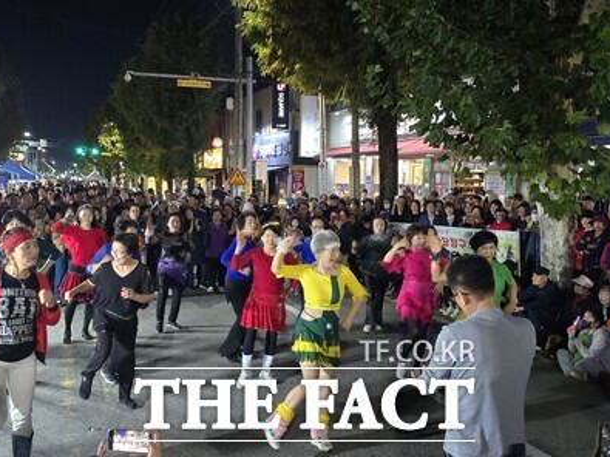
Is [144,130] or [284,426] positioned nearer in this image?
[284,426]

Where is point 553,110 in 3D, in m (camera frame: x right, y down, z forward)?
(2.78, -1.32, 7.20)

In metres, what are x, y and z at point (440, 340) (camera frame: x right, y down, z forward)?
(0.69, 0.57, 3.25)

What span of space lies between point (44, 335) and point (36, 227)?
21.0ft

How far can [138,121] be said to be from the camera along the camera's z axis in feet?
126

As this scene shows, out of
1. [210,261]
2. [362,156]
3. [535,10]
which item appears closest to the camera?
[535,10]

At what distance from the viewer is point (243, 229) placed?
7573 mm

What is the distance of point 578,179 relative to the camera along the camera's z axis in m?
7.19

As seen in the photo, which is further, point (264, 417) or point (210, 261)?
point (210, 261)

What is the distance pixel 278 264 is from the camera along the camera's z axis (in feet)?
18.7

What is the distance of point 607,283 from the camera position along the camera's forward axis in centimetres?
801

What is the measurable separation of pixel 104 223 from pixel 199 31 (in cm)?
2404

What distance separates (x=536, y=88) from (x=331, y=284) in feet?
11.9

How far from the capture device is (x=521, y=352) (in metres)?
3.29

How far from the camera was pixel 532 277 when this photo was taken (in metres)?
9.20

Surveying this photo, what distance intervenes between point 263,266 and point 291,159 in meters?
28.6

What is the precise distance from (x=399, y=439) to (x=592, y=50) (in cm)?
430

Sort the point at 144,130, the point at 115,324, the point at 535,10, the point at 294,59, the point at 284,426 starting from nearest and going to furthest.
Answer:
the point at 284,426 < the point at 115,324 < the point at 535,10 < the point at 294,59 < the point at 144,130

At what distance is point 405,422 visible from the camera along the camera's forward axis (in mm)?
5943

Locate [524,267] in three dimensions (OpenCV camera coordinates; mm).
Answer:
(3521, 633, 10341)

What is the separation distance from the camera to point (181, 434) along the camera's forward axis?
18.6 feet

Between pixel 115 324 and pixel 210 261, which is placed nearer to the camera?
pixel 115 324

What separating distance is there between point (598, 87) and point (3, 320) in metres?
5.78
